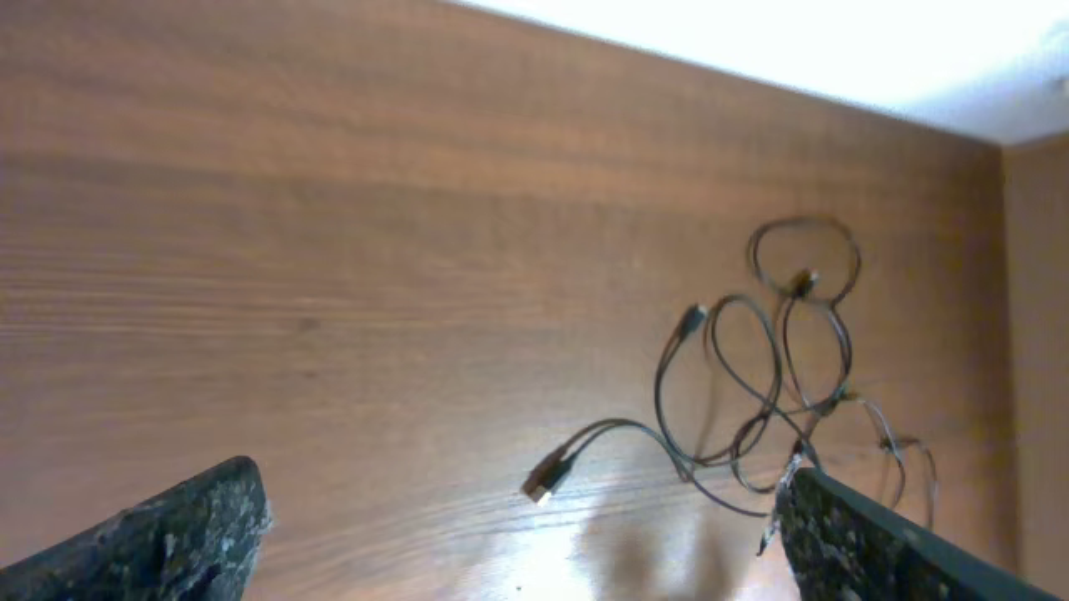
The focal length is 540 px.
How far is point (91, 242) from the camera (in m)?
0.305
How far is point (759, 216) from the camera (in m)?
0.563
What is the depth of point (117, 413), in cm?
30.7
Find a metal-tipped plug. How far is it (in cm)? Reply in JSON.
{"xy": [552, 469], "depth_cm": 43.8}
